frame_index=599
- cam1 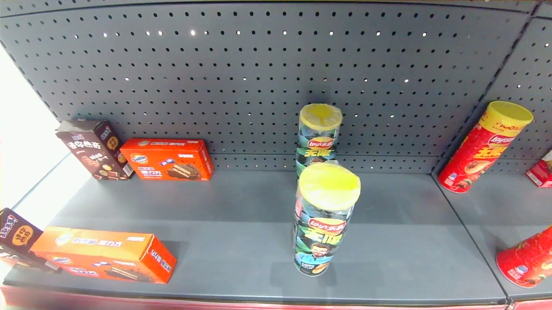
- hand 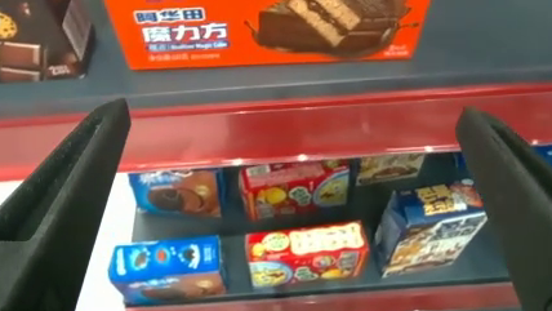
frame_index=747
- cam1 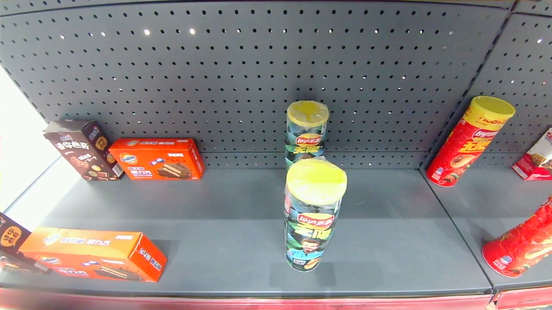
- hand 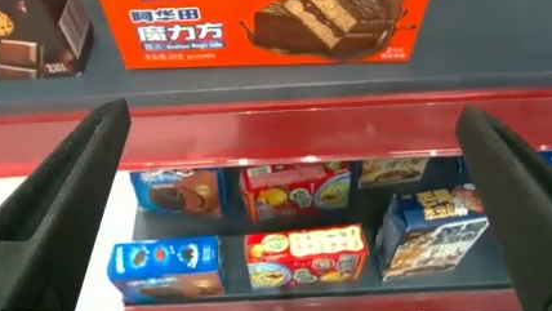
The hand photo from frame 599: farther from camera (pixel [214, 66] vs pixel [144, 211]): Pixel [144, 211].
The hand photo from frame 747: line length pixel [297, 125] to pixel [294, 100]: 0.6 inches.
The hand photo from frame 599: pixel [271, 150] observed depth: 10.0 inches.
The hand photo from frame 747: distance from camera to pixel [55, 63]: 9.6 inches.
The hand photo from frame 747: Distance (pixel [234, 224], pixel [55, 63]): 16.9 inches.
